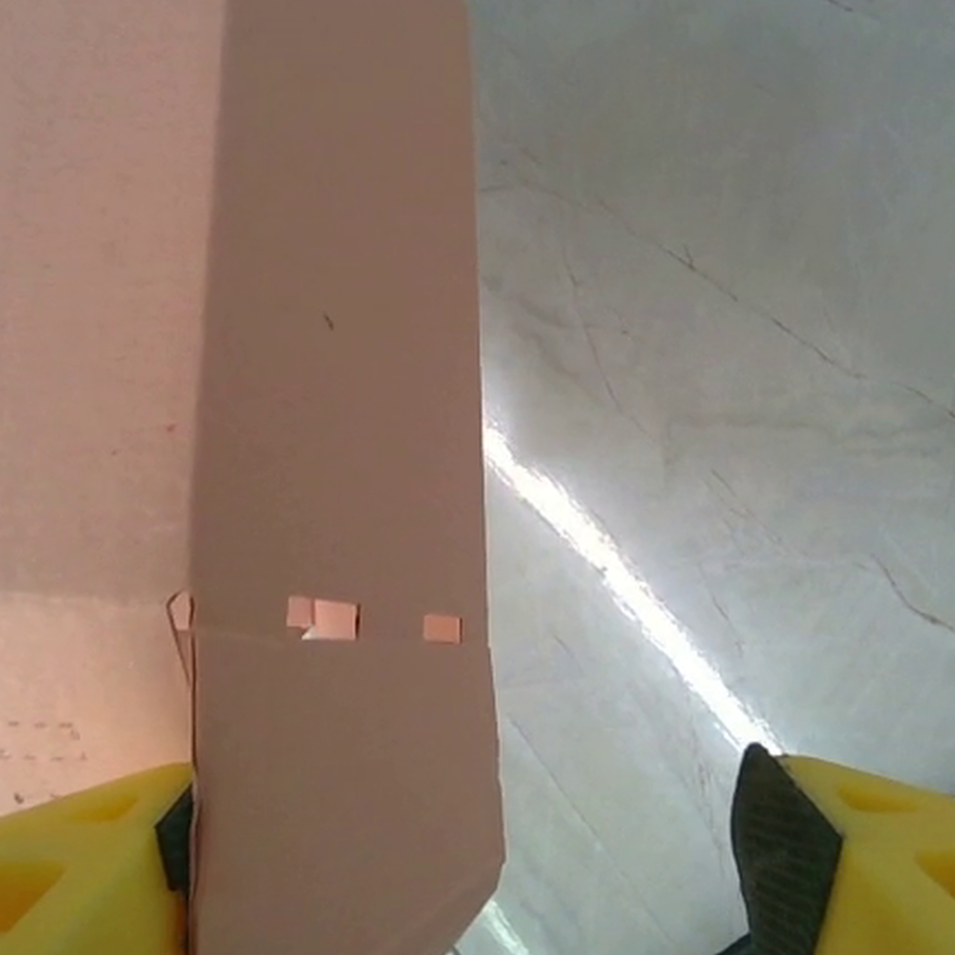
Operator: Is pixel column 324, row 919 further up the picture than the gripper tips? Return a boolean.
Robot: False.
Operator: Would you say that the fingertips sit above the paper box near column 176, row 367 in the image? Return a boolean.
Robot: False.
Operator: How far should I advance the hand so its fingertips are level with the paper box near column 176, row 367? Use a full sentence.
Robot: Ignoring sideways offset, the paper box near column 176, row 367 is ahead of the fingertips along the gripper's pointing direction by 15 mm.
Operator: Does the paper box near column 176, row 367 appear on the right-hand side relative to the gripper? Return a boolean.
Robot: False
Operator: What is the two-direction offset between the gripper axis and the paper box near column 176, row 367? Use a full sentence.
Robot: The alignment correction needed for the paper box near column 176, row 367 in the gripper's own frame is 31 mm left and 44 mm up.
